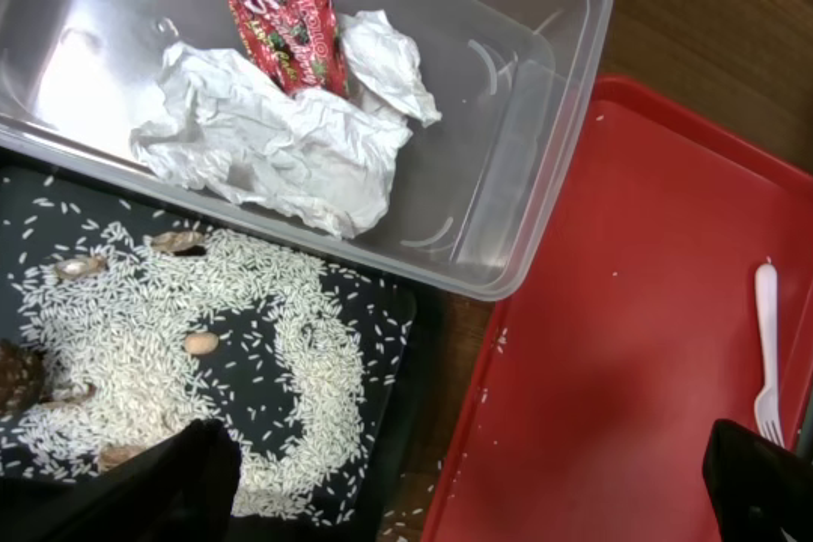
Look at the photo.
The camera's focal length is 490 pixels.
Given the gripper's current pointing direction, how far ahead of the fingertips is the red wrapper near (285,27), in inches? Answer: 9.1 inches along the approach axis.
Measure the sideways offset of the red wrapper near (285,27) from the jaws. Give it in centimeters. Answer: That's 10.4 centimeters left.
